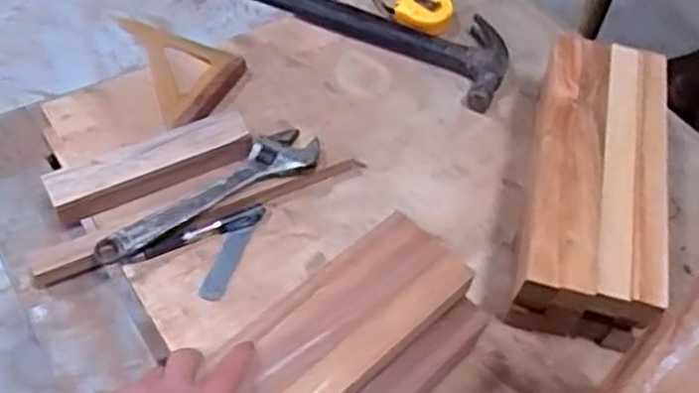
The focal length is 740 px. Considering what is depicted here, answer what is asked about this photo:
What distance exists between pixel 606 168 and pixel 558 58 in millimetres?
168

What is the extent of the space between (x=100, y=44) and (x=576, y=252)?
159.9 centimetres

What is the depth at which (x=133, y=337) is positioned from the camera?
66.1 cm

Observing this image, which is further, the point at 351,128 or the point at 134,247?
the point at 351,128

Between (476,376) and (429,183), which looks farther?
(429,183)

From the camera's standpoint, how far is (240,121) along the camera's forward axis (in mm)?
765

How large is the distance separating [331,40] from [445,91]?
15.7cm

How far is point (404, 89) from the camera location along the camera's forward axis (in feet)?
2.849

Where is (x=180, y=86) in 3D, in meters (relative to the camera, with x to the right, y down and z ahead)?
(-0.188, -0.122, 0.828)

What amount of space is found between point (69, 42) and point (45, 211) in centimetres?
133.5

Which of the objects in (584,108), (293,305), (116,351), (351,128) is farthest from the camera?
(351,128)

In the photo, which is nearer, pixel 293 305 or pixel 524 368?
pixel 293 305

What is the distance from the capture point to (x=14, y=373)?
1359 mm

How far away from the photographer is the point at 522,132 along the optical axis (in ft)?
2.779

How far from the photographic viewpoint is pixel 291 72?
865 millimetres

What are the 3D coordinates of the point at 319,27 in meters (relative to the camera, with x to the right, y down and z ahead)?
(-0.038, -0.210, 0.922)

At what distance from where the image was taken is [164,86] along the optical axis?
82.5cm

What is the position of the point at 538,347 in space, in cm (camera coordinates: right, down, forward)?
(17.3, 13.9, 68.3)

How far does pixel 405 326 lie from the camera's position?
0.590m

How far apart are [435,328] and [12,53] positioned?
1576mm

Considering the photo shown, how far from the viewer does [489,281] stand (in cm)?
72.4

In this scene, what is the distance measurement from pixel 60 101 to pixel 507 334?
52.2 cm

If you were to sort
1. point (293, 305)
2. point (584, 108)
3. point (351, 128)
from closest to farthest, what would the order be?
point (293, 305)
point (584, 108)
point (351, 128)
